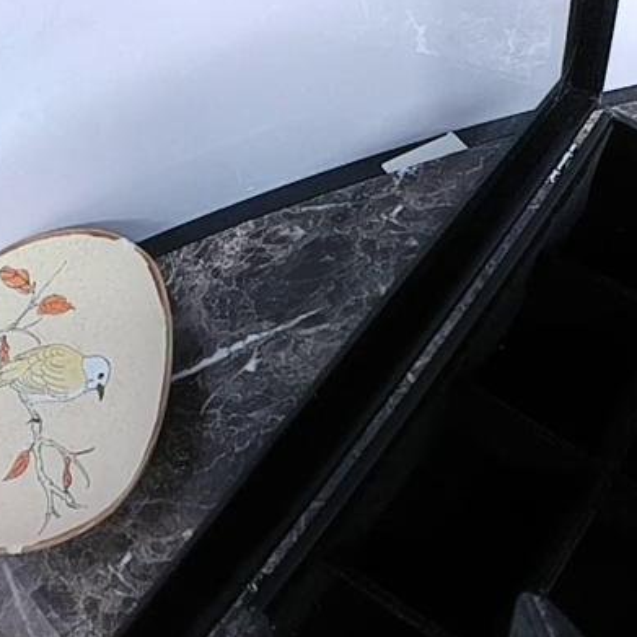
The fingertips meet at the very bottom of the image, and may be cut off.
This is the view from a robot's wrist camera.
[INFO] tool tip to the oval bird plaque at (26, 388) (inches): 11
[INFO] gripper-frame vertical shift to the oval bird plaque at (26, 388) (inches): down 2
